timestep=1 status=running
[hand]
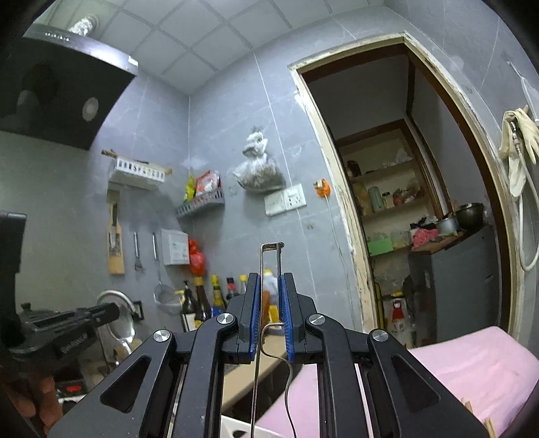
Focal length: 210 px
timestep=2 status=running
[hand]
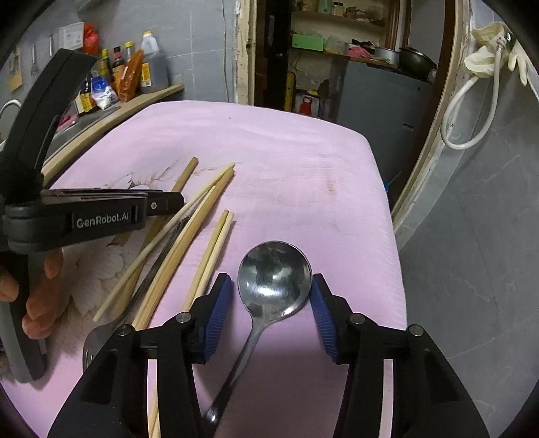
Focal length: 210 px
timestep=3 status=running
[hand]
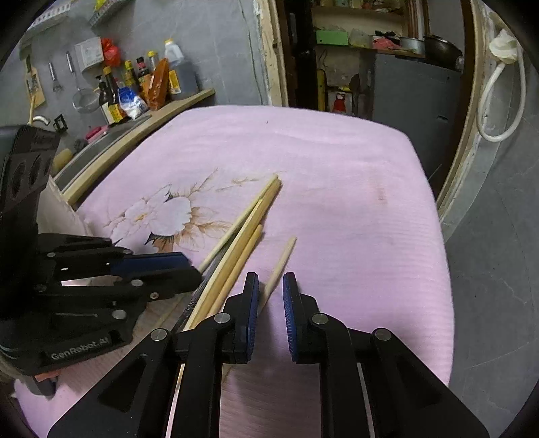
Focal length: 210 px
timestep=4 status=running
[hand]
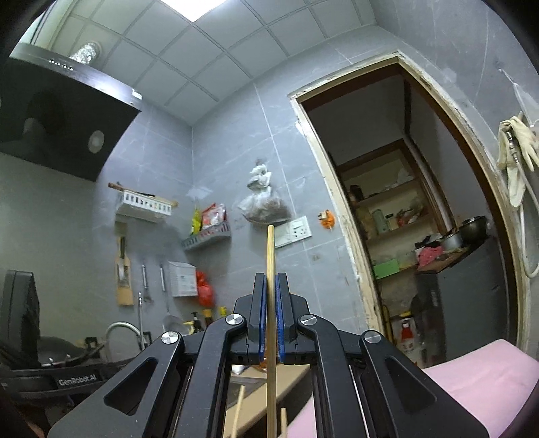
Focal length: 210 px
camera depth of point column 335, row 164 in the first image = 30 in
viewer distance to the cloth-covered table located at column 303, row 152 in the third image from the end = 9 in
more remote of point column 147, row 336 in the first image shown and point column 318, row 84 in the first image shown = point column 318, row 84 in the first image shown
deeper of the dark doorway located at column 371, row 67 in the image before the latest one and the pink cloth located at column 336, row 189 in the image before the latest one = the dark doorway
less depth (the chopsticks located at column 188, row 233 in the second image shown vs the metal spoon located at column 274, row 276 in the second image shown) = the metal spoon
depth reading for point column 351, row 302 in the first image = 26 in
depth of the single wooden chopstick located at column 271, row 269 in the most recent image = 5 in
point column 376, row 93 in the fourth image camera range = 49 in
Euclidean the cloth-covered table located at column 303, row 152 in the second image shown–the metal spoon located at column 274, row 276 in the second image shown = 7 in
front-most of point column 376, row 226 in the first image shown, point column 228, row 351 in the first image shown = point column 228, row 351 in the first image shown
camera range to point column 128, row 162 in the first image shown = 26 in
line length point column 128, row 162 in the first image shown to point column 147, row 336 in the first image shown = 28 in
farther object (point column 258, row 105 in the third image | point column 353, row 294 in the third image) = point column 258, row 105 in the third image
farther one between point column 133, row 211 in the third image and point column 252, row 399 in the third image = point column 133, row 211 in the third image
